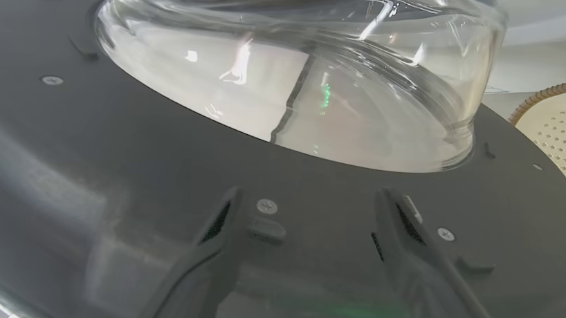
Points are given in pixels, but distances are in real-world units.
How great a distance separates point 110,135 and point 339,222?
0.09 metres

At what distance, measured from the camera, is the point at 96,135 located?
0.13 meters

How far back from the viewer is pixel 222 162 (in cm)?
13.5

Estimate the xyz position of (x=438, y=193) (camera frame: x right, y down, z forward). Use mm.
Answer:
(77, 17, 164)

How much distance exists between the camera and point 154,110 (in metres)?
0.15

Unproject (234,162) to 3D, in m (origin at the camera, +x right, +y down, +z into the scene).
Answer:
(-0.019, 0.002, 0.136)

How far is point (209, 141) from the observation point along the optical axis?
0.14 metres

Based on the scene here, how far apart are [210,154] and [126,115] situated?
37 millimetres

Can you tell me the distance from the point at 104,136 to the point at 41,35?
0.269 ft

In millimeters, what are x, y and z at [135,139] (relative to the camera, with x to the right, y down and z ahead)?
(-55, -7, 131)

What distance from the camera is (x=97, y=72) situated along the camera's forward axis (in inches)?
6.21

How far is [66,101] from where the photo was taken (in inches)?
5.37

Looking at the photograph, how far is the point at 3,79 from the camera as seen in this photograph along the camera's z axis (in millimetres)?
136

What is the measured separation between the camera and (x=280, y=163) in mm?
144

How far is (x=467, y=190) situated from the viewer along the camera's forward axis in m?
0.17
